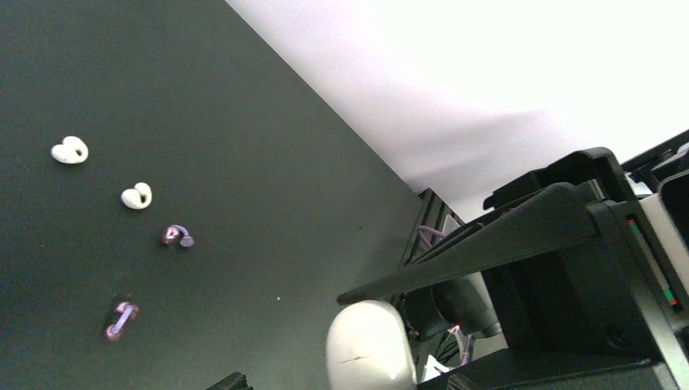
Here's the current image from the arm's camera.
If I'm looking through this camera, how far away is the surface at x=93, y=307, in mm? 270
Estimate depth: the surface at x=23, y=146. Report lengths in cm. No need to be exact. 30
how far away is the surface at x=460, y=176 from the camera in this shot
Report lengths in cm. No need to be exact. 70
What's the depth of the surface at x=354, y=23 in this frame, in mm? 625
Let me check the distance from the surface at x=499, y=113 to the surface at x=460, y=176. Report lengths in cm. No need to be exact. 14
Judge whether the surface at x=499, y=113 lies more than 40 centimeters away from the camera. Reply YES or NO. YES
